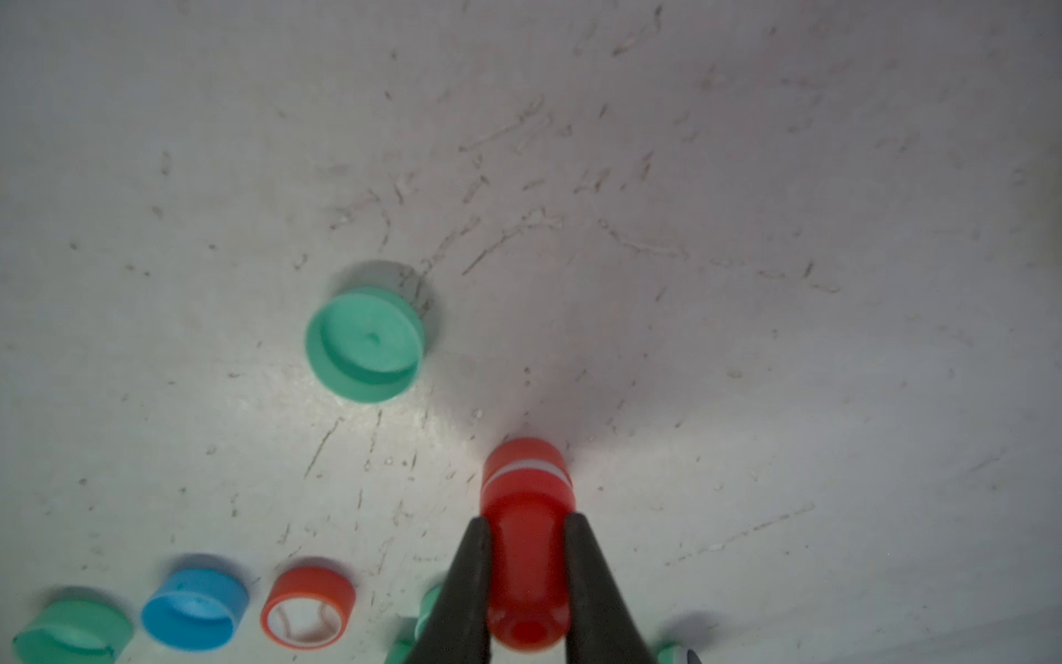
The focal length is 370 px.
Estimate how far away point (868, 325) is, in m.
0.11
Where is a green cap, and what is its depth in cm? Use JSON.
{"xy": [366, 330], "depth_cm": 9.1}
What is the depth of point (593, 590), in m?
0.07
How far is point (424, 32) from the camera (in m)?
0.07
